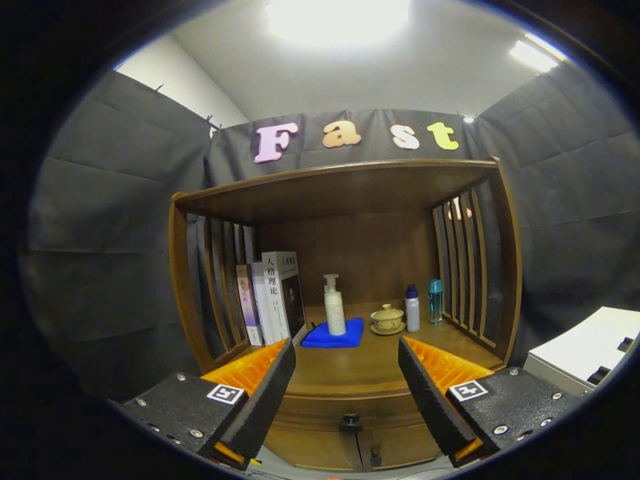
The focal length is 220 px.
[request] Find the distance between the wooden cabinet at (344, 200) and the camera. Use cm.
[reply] roughly 43.6cm
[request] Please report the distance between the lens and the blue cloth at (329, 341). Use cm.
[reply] roughly 45.7cm
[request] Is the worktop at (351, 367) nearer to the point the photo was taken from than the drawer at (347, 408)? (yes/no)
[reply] no
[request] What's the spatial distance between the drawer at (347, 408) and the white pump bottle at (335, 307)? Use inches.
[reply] roughly 11.2in
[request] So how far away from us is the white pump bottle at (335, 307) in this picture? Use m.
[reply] roughly 0.498m
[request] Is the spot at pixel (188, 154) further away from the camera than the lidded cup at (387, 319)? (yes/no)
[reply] yes
